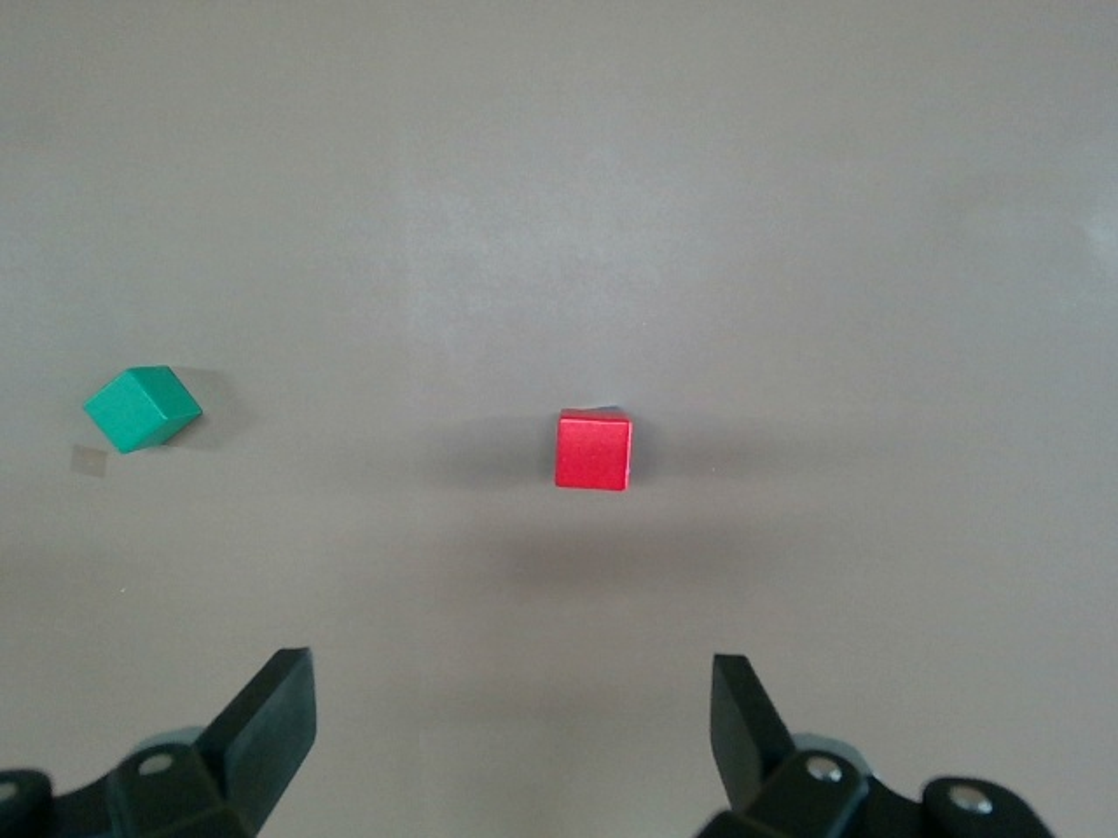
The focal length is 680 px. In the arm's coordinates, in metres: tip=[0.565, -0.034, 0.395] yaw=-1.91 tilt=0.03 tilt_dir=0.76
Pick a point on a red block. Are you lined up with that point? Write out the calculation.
Red block: pixel (596, 437)
Going straight down, the gripper lands at: (557, 464)
Gap right in the picture ~ 0.028 m
Gap up in the picture ~ 0.018 m
Picture right, in the arm's axes = (cos(yaw), sin(yaw)) = (cos(-1.91), sin(-1.91)) = (-0.333, -0.943)
Picture up, in the arm's axes = (-sin(yaw), cos(yaw)) = (0.943, -0.333)
Move = gap right * picture right + gap up * picture up = 0.028 * (-0.333, -0.943) + 0.018 * (0.943, -0.333) = (0.008, -0.032) m
Target = tip + move = (0.565, -0.034) + (0.008, -0.032) = (0.573, -0.066) m
Length of the move = sqrt(0.008**2 + (-0.032)**2) = 0.033 m
Lined up (within 0.02 m)? 0.033 >= 0.02, so no
